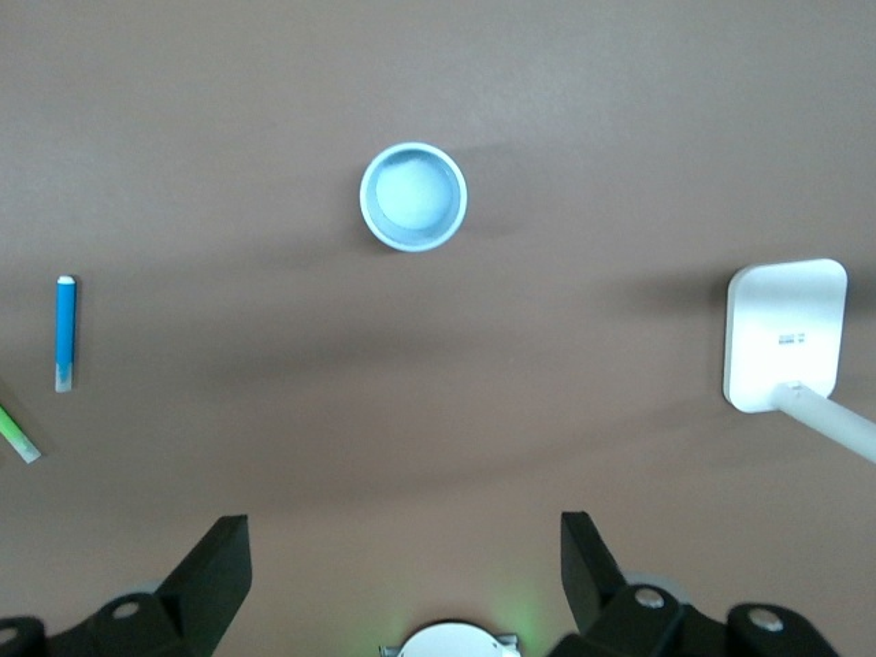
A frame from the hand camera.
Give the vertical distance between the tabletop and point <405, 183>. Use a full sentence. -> Measured up from the tabletop, point <405, 183> is at 2.0 cm.
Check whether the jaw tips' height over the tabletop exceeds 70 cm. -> no
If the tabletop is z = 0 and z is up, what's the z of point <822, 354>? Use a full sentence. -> Point <822, 354> is 2.1 cm above the tabletop.
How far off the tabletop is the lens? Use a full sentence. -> The camera is 55.3 cm above the tabletop.
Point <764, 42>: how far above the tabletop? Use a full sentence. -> Measured up from the tabletop, point <764, 42> is at 0.0 cm.
